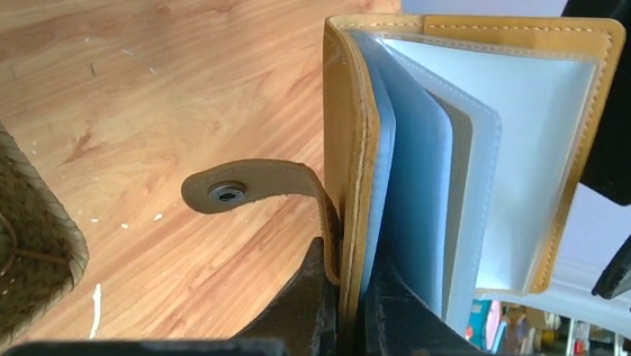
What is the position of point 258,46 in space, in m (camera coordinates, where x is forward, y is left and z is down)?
(0.423, 0.048, -0.112)

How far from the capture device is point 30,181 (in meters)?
0.21

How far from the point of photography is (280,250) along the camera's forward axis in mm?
460

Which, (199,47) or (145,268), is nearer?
(145,268)

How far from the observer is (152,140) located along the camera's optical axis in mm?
337

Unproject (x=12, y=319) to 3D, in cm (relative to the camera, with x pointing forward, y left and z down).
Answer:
(21.4, 12.8, 6.0)

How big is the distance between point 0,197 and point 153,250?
0.361 ft

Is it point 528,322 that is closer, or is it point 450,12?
point 450,12

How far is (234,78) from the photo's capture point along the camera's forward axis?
0.40 m

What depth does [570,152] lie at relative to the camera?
0.15 metres

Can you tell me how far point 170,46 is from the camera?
34.6 centimetres

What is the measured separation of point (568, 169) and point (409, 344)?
10.8cm

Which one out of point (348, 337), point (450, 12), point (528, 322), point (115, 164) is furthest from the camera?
point (528, 322)

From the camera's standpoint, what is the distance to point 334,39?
0.12 m

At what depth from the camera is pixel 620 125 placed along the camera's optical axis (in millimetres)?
190

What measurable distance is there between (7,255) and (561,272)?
0.47m

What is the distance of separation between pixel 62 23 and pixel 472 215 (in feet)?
0.86

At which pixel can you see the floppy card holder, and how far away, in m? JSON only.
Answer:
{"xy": [434, 165], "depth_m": 0.095}
